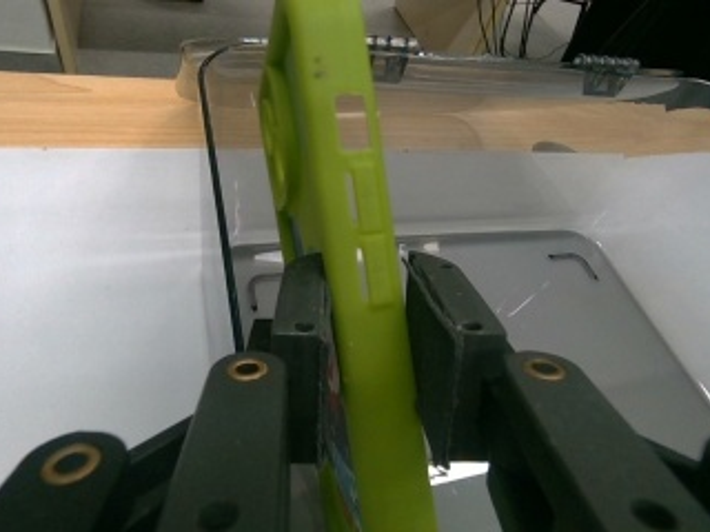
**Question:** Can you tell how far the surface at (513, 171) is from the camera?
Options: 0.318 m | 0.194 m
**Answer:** 0.318 m

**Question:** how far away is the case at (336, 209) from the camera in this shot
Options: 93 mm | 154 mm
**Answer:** 93 mm

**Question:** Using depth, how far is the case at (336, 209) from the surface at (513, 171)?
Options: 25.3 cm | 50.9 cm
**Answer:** 25.3 cm

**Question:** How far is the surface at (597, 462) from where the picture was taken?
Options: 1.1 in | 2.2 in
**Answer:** 2.2 in

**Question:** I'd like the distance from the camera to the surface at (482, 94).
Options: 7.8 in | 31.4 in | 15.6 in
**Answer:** 7.8 in

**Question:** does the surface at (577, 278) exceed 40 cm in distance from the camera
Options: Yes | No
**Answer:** No

